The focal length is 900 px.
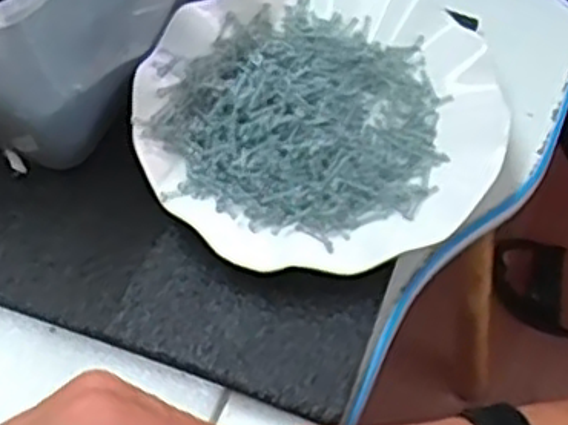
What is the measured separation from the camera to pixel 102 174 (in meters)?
0.460

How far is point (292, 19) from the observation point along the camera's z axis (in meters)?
0.490

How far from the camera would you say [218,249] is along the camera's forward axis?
0.409 metres

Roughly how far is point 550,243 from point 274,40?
72.9 centimetres

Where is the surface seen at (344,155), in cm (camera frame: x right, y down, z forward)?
(3.0, -2.8, 43.7)

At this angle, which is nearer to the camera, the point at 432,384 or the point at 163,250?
the point at 163,250

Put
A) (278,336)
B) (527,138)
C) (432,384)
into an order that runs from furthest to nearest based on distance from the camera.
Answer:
(432,384) → (527,138) → (278,336)

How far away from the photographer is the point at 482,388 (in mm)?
1101

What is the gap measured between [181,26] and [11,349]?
184mm

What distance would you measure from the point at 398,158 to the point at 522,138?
8.2cm

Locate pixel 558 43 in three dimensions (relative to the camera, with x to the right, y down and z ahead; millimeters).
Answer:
(161, -99, 514)

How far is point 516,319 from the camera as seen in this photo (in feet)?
3.653

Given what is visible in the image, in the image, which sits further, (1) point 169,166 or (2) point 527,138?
(2) point 527,138

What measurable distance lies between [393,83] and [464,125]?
4.6cm

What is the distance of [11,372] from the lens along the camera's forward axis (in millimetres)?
414

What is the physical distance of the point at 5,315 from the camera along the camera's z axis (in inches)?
16.91

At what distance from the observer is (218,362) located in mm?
406

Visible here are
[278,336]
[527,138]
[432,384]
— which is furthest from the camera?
[432,384]

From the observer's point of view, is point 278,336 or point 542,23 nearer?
point 278,336

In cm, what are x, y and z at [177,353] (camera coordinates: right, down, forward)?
(-4.7, 6.2, 40.8)

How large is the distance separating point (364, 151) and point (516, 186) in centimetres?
8.6

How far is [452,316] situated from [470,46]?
0.640 meters

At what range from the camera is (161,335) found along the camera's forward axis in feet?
1.353
